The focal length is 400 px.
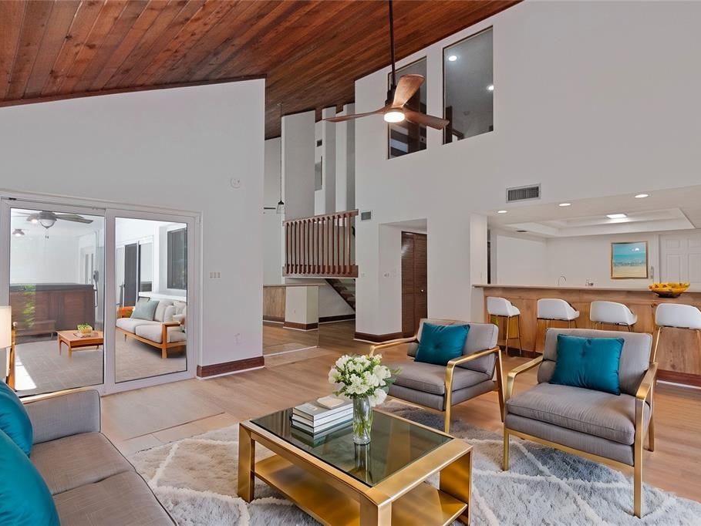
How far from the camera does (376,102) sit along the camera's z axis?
299 inches

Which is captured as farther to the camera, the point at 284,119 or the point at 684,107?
the point at 284,119

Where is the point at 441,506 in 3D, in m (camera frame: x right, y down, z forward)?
(0.48, 1.27, 2.09)

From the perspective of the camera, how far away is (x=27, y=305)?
4.00 m

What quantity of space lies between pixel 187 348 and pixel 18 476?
13.1ft

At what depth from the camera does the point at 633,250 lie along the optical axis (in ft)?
26.7

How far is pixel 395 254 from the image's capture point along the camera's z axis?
7694mm

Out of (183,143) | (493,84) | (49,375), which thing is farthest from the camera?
(493,84)

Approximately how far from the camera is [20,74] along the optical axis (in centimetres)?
320

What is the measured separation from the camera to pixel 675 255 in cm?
765

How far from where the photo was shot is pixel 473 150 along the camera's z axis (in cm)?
618

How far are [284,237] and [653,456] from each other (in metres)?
7.97

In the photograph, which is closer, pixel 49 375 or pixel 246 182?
pixel 49 375

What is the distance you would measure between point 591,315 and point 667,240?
4.40m

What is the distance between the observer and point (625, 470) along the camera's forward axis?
222 cm

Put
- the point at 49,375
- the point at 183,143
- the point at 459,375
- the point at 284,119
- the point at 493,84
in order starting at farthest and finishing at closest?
the point at 284,119
the point at 493,84
the point at 183,143
the point at 49,375
the point at 459,375

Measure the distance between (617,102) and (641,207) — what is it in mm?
1509

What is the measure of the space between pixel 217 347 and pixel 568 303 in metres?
4.77

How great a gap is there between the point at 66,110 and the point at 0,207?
113 cm

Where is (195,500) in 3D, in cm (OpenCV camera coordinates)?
(-91, 139, 238)

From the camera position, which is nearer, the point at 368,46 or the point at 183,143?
the point at 183,143

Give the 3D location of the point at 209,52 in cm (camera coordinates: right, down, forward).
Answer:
(-150, -223, 429)

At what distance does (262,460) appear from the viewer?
253 cm
